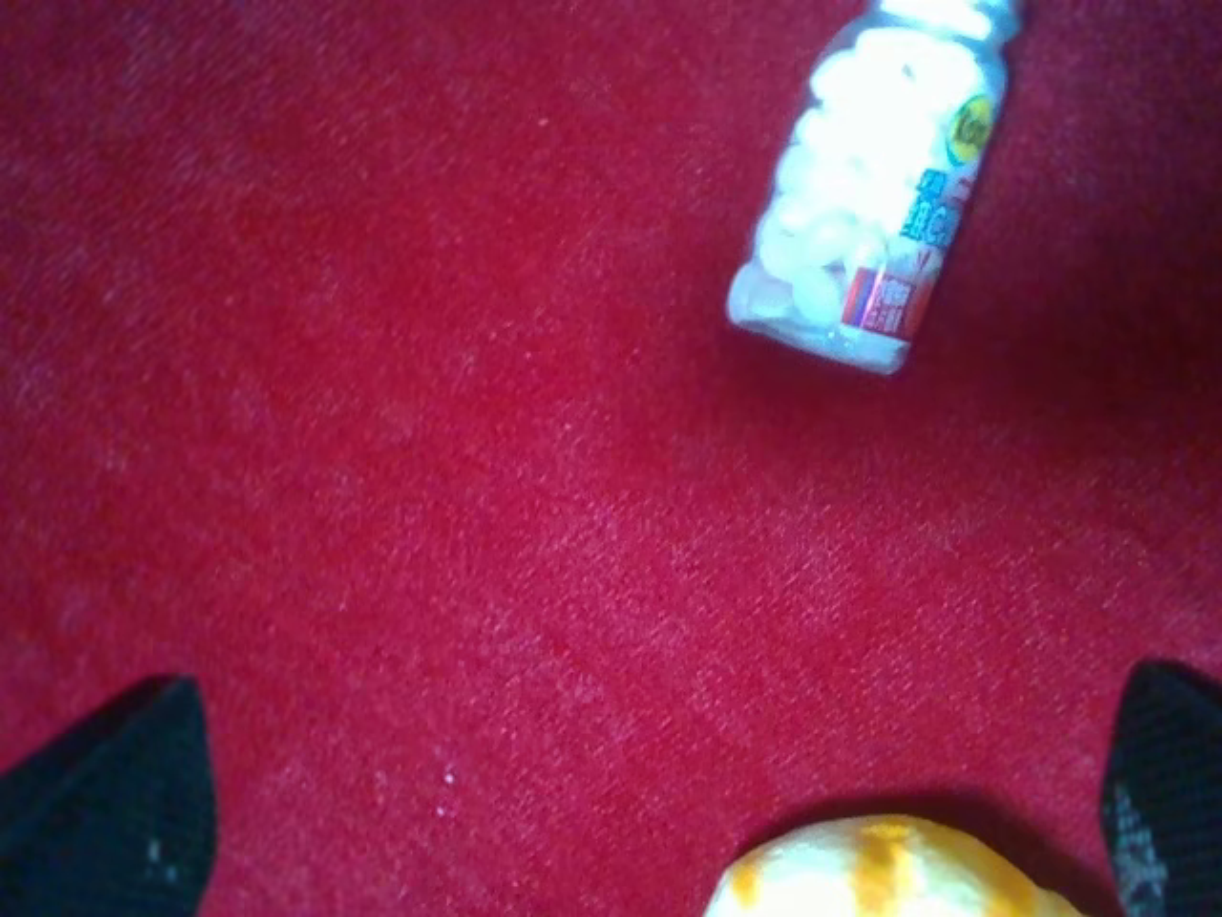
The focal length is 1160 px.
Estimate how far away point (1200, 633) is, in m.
0.276
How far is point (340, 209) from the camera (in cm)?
26.5
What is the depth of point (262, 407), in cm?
27.5
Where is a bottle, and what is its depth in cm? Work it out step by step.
Location: (881, 163)
Edges: (794, 131), (967, 196)
Span in pixels = √((967 − 794)² + (196 − 131)²) = 185 px
True span ≈ 3.8 cm
Depth = focal length × true span / span in pixels = 1160 × 3.8 / 185 = 23.8 cm
